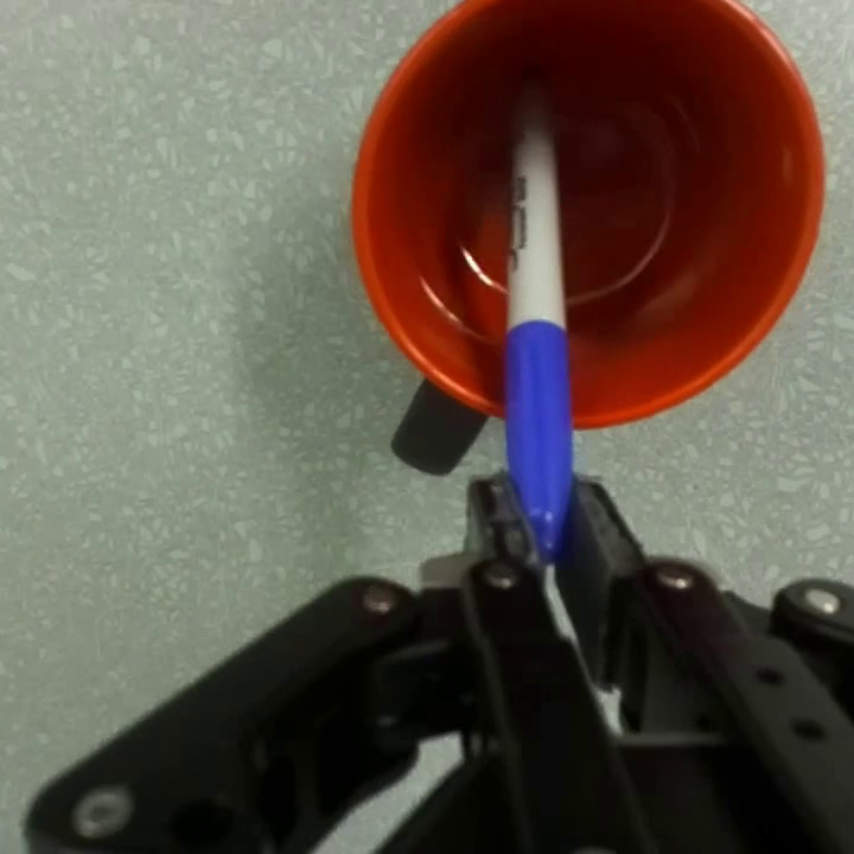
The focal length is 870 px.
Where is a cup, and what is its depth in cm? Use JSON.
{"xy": [688, 150], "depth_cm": 22.0}
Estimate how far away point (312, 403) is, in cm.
27.7
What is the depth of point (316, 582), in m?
0.295
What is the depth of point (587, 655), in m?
0.143
